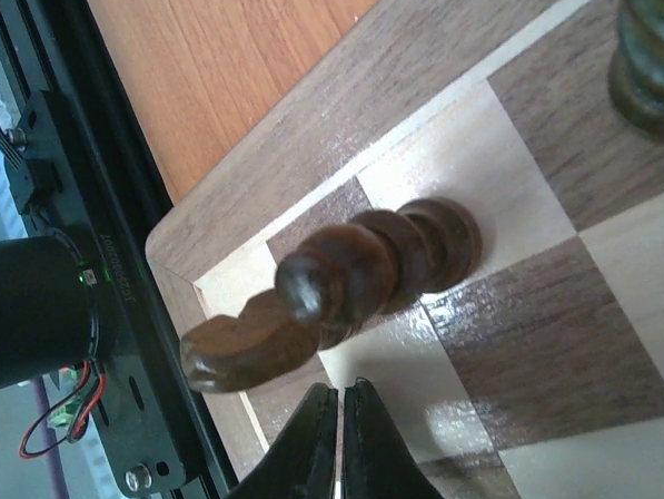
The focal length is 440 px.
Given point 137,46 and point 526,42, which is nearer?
point 526,42

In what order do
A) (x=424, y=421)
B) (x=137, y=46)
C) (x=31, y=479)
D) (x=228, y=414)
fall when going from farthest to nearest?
(x=31, y=479) → (x=137, y=46) → (x=228, y=414) → (x=424, y=421)

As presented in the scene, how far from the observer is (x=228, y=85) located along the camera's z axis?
14.1 centimetres

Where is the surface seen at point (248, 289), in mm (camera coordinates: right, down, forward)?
(-22, 10, 113)

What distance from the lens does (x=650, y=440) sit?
0.213 feet

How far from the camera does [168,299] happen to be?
0.444 feet

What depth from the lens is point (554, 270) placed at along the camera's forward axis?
0.070 metres

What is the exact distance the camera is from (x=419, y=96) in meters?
0.080

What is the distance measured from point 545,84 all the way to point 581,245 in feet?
0.085

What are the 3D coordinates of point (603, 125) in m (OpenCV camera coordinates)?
(0.040, -0.018, 0.063)

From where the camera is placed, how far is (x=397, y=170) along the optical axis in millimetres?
84

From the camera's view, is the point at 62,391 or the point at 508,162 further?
the point at 62,391

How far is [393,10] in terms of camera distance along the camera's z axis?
0.264 ft

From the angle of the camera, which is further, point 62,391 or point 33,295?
point 62,391

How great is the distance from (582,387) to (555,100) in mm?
46

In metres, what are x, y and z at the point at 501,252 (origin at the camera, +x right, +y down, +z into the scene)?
(0.029, 0.000, 0.075)

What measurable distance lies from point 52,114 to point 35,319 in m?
0.098

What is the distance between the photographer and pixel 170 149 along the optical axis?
6.43 inches

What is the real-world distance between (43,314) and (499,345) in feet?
0.593

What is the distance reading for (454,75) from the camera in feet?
0.247

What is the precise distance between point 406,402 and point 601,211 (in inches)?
2.04

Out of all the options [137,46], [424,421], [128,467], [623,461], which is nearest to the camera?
[623,461]
